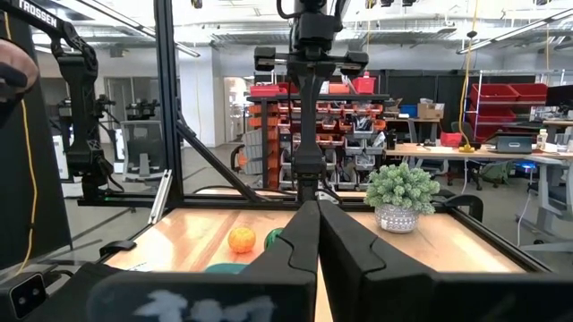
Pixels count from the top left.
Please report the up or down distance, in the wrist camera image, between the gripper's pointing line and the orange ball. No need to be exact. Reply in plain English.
26 cm down in the tool frame.
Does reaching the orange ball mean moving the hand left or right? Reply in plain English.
Looks like left.
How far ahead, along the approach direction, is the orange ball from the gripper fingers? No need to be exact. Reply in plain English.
Around 35 cm to go.
